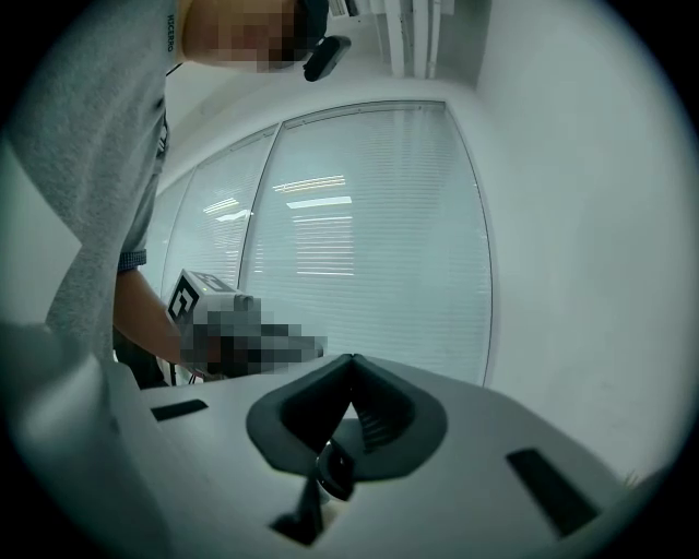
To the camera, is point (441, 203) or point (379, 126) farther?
point (379, 126)

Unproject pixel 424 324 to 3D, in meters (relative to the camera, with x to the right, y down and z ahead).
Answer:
(0.256, 0.168, 0.532)

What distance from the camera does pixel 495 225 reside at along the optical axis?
19.44 inches

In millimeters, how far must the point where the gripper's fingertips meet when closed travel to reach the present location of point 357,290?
492

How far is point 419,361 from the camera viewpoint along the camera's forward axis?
1.694ft

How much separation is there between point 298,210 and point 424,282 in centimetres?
61.0

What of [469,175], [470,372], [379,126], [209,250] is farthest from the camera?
[209,250]

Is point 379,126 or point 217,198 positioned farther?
point 217,198

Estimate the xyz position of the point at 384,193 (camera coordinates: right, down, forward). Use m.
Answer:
(0.142, -0.338, 0.629)

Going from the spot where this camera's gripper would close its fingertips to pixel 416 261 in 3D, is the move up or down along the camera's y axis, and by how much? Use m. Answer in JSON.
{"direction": "up", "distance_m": 0.106}

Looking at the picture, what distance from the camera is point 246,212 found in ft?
2.542

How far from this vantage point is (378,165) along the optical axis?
0.656 m

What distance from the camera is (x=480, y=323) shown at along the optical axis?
486mm

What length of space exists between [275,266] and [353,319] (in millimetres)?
403

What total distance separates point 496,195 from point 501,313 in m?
0.464

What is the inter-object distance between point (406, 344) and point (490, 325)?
1.025 feet

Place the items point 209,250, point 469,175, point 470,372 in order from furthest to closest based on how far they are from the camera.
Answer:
point 209,250, point 469,175, point 470,372

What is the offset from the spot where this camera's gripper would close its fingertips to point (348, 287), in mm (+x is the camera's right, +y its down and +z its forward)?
(2, -11, 498)

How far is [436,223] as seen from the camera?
1.866 feet

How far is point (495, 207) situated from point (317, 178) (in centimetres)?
78.1

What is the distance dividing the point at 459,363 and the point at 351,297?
460 millimetres

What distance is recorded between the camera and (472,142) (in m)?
0.550

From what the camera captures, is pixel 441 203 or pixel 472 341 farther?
pixel 441 203

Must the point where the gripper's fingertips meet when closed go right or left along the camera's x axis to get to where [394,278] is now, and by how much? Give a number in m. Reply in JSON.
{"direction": "right", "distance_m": 0.165}

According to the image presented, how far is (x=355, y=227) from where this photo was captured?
0.633 m

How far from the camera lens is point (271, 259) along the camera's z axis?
69.7 cm

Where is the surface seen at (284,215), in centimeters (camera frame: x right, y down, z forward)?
(-30.7, -28.4, 71.8)
